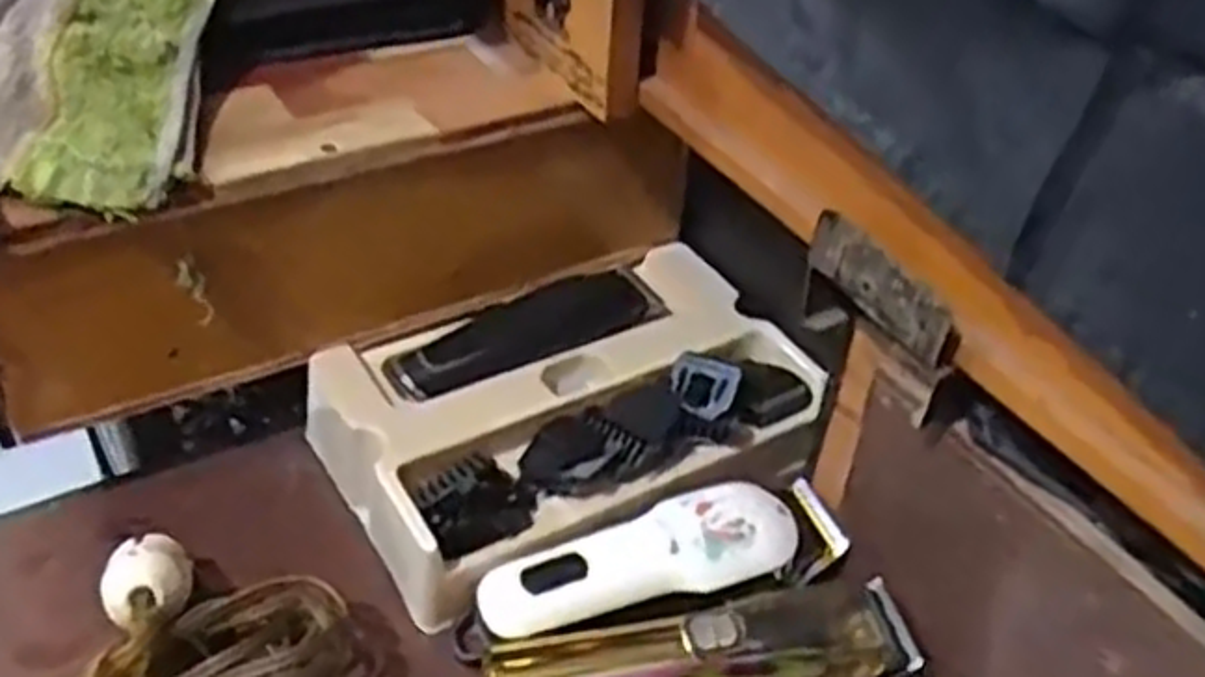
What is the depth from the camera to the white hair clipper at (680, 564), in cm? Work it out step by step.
Edges: (452, 637), (851, 543)
Actual size across the line of sight ~ 18.5 cm
Size in the image = sqrt((851 - 452)**2 + (637 - 543)**2) = 410 px
Focal length ~ 1140 px
Distance = focal length * actual size / size in the image = 1140 * 18.5 / 410 = 51.4 cm
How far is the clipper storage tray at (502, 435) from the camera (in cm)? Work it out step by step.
Edges: (353, 515), (782, 330)
Actual size across the line of sight ~ 23.6 cm
Size in the image = sqrt((782 - 353)**2 + (515 - 330)**2) = 467 px
Distance = focal length * actual size / size in the image = 1140 * 23.6 / 467 = 57.6 cm
